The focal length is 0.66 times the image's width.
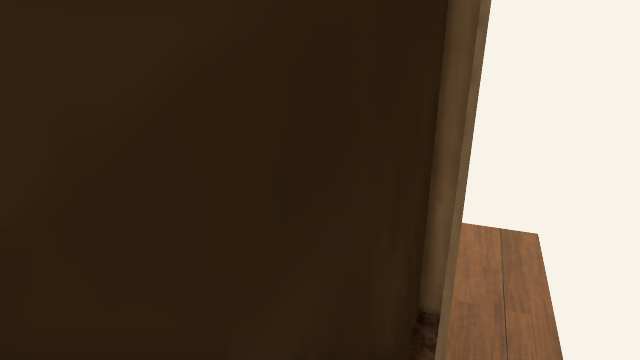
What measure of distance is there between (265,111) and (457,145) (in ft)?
5.717

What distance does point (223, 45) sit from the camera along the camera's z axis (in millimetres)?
214

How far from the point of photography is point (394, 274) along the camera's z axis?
1.053 meters

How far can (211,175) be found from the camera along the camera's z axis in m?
0.218

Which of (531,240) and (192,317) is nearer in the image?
(192,317)

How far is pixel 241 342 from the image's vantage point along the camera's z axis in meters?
0.275

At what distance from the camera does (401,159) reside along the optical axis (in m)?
0.912

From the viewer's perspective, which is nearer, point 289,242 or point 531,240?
point 289,242

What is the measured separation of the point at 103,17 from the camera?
0.470 ft

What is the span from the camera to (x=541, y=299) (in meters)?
2.396

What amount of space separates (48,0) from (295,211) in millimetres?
237

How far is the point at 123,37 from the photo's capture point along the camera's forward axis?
152 mm

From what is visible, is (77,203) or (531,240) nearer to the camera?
(77,203)

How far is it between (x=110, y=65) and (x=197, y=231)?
9.2cm

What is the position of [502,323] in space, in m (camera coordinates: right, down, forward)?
(0.964, 0.758, 2.241)

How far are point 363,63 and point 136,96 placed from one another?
366 millimetres

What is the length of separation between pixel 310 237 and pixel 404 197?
0.704 metres

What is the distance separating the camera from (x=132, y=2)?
15.4cm

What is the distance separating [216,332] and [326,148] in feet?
0.670

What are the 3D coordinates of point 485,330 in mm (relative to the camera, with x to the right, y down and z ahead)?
(858, 780, 2200)

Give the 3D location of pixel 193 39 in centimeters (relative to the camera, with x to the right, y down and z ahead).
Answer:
(-5.7, -6.3, 19.0)

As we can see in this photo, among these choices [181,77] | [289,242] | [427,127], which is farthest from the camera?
[427,127]

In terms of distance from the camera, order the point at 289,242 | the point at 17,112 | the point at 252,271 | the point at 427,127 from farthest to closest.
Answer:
the point at 427,127 → the point at 289,242 → the point at 252,271 → the point at 17,112
